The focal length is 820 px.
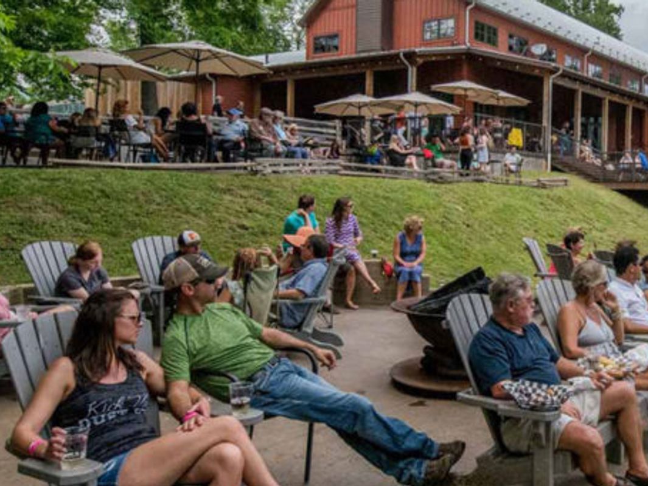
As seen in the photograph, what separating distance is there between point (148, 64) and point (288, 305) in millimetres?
12941

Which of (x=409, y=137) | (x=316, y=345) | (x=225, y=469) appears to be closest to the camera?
(x=225, y=469)

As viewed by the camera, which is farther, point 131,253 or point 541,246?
point 541,246

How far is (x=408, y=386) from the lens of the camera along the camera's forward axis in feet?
17.8

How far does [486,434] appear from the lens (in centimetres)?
459

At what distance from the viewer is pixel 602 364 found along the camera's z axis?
4026mm

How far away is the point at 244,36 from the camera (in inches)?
747

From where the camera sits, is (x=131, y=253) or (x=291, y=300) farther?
(x=131, y=253)

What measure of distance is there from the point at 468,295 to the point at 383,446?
110 cm

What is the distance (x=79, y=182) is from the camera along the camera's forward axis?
1191 cm

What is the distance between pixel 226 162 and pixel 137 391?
11915mm

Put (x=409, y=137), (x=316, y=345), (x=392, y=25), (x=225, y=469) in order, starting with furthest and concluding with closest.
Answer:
(x=392, y=25), (x=409, y=137), (x=316, y=345), (x=225, y=469)

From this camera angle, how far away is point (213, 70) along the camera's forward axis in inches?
664

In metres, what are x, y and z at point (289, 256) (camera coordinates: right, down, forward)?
(-0.32, 0.13, 8.08)

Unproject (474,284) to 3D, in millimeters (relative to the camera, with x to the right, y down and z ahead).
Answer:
(1112, 306, 5982)

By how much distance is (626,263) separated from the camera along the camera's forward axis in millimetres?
5548

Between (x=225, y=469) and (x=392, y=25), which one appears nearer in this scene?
(x=225, y=469)

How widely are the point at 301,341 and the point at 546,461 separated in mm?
1456

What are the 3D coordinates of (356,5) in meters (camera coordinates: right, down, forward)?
(1.20, -8.36, 29.07)

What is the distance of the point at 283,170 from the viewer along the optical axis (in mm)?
14412

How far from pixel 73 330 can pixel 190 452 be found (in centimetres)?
73

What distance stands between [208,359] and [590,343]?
210cm

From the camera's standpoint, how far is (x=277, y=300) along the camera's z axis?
642 centimetres
